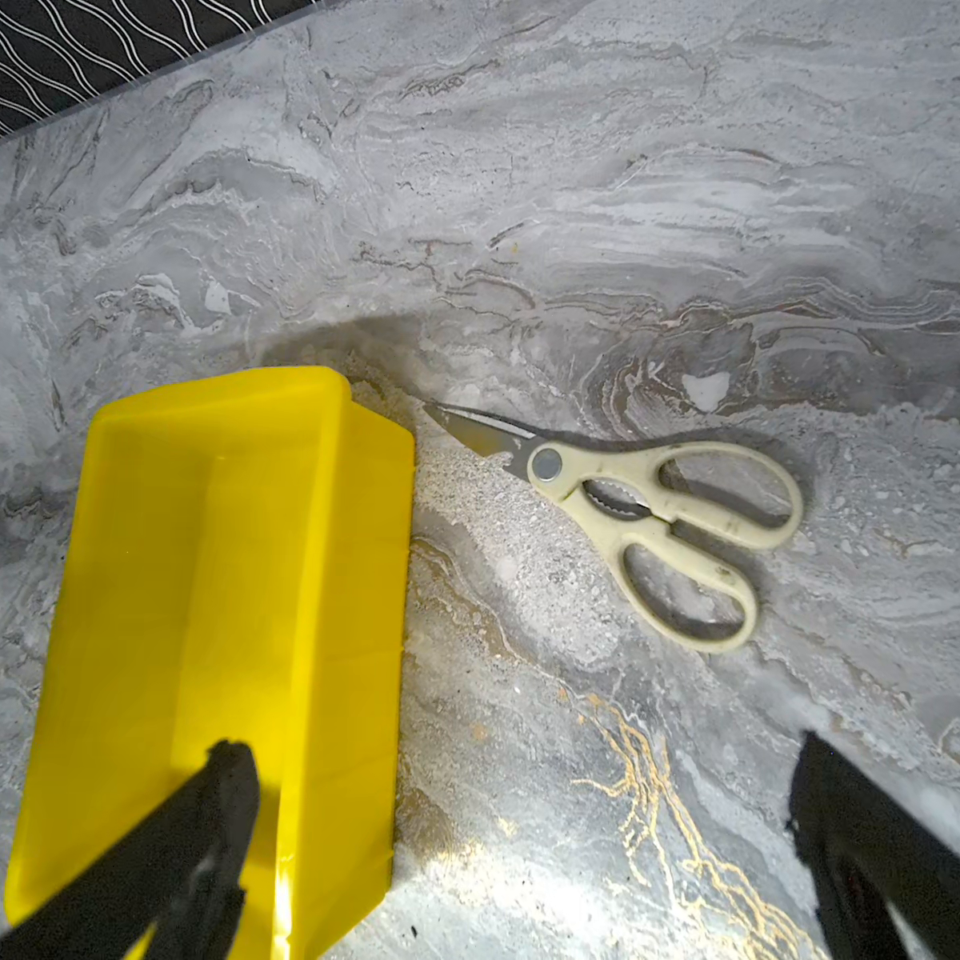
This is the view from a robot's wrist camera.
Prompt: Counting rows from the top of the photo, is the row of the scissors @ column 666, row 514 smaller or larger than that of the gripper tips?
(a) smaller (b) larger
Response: a

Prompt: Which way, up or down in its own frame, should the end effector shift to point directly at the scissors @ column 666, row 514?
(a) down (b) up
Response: a

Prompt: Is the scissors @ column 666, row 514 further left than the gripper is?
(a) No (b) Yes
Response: a

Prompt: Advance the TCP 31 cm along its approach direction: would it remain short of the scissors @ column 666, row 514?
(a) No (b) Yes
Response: a

